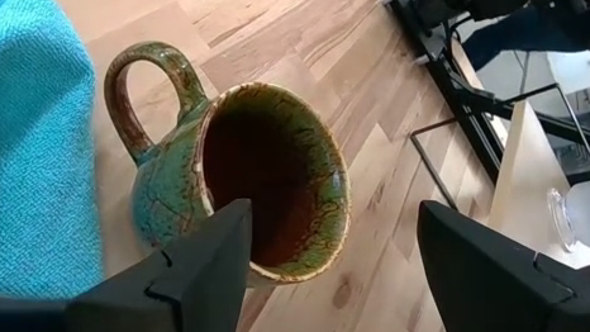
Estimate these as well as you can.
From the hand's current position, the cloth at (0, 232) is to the left.
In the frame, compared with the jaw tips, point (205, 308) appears lower.
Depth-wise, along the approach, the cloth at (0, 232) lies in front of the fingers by 7.2 cm.
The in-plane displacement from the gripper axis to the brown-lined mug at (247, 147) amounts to 4.7 cm left and 3.2 cm down.
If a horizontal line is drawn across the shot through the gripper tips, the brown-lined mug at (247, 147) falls above it.
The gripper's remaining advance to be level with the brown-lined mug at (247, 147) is 14.8 cm.
